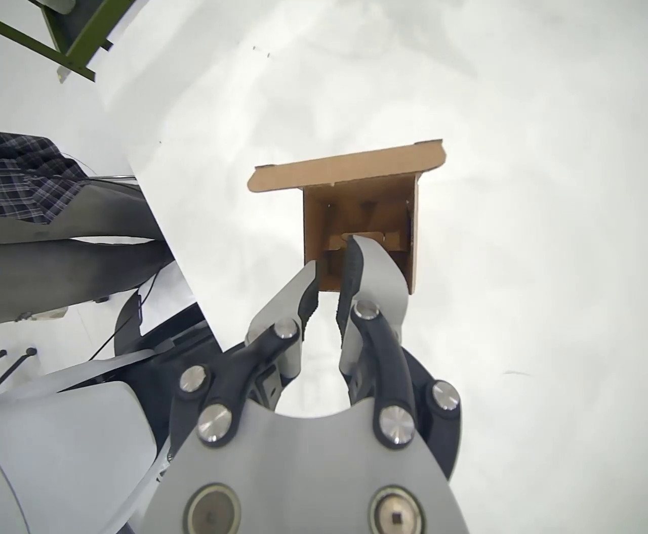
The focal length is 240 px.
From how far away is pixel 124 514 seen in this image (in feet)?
0.939

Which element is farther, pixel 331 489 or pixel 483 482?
pixel 483 482

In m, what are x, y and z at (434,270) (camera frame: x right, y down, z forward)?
(0.122, 0.012, 0.240)

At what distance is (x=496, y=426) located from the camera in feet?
0.764

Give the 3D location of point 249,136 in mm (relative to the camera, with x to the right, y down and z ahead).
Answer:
(-77, -149, 291)

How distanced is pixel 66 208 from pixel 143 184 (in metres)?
0.294

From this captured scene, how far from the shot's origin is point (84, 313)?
129.2cm

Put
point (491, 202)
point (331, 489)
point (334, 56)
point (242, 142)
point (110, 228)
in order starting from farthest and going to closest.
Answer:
1. point (110, 228)
2. point (242, 142)
3. point (334, 56)
4. point (491, 202)
5. point (331, 489)

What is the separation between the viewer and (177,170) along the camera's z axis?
329mm

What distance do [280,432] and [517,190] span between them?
10.66 inches

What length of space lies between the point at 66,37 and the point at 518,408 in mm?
1297

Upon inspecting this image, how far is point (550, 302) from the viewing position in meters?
0.210

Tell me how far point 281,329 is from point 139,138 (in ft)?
1.350

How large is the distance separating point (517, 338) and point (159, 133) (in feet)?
1.634

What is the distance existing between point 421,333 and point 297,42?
348 millimetres

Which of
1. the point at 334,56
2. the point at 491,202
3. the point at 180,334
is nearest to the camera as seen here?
the point at 491,202

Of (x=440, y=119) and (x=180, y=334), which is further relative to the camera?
(x=180, y=334)

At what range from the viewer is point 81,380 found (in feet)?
1.153

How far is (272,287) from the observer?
0.300 meters

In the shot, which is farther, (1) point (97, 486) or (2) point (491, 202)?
(1) point (97, 486)

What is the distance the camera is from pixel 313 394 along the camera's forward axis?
29.5 centimetres

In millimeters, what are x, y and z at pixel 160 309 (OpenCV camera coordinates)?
(-424, 141, 675)

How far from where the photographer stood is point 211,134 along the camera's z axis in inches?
12.09
